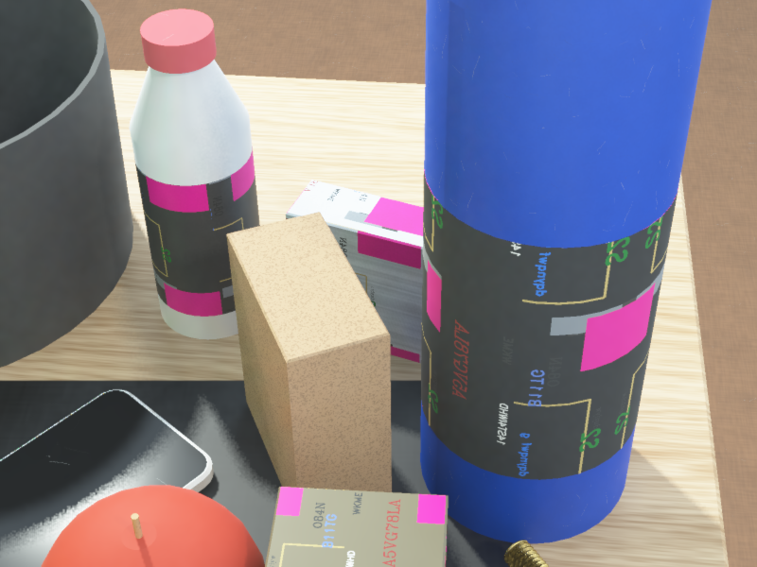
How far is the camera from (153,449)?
53.8 centimetres

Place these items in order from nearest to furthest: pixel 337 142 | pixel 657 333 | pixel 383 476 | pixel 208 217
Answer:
pixel 383 476 → pixel 208 217 → pixel 657 333 → pixel 337 142

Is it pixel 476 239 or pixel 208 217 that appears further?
pixel 208 217

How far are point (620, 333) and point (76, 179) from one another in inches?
10.33

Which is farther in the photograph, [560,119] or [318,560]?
[318,560]

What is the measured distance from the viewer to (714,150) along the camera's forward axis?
212.6 centimetres

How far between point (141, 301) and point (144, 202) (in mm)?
75

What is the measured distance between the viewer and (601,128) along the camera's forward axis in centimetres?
37.6

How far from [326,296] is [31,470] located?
0.513 feet

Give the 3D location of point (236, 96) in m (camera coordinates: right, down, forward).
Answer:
(-0.061, -0.081, 0.544)

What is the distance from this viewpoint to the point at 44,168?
1.789ft

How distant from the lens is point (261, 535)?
0.513 m

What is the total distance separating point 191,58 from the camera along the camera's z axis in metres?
0.514

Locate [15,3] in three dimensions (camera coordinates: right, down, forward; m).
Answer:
(-0.188, -0.146, 0.655)

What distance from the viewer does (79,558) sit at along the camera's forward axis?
0.419m

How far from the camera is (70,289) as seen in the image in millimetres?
593

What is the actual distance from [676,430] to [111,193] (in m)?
0.285
